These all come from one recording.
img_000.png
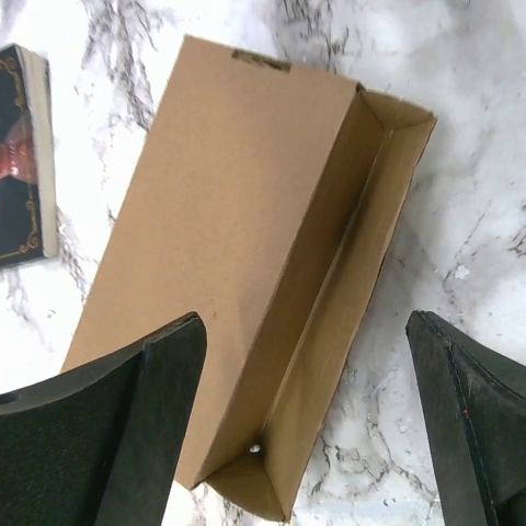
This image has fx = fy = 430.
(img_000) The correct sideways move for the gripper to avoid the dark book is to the right.
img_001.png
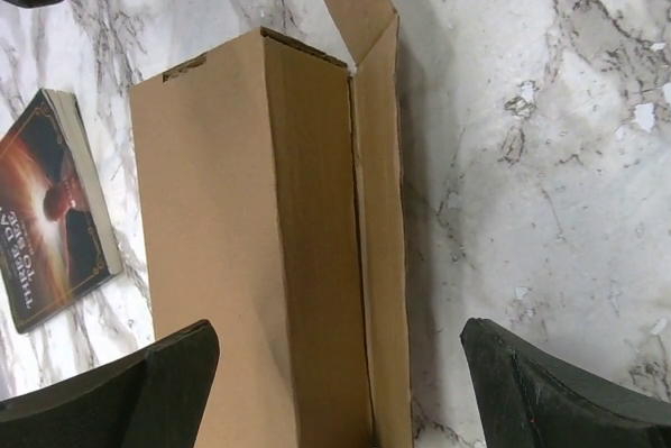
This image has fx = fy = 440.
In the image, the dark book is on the left.
